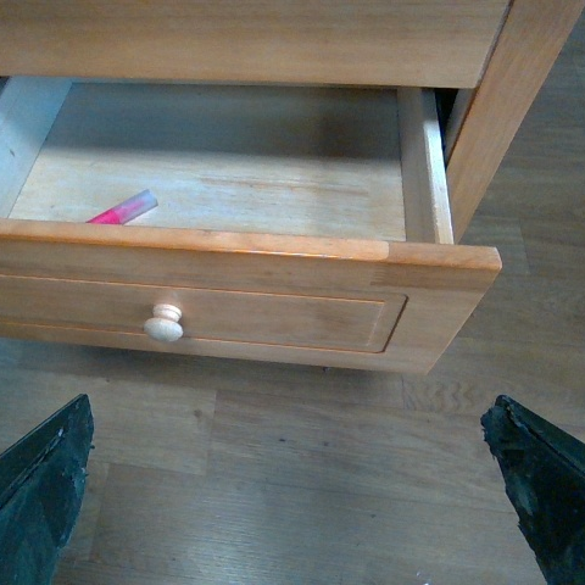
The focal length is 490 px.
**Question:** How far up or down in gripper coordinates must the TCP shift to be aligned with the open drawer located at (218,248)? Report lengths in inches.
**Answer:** Down by 1.3 inches

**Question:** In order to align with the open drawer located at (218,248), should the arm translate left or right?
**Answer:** Left

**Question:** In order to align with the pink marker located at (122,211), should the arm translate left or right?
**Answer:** Left

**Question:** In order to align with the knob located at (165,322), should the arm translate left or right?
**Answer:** Left

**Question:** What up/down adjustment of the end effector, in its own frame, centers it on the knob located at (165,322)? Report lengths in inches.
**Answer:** Down by 3.6 inches

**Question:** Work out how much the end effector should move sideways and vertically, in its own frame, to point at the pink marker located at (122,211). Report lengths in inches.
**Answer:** Left by 4.1 inches; down by 2.5 inches

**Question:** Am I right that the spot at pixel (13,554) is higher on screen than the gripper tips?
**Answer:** No

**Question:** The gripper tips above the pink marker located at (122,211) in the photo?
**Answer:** No

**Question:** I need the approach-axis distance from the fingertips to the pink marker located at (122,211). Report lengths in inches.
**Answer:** 11.6 inches

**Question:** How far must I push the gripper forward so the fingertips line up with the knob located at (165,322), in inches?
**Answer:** 6.8 inches

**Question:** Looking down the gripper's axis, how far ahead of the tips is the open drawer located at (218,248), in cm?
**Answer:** 15.3 centimeters

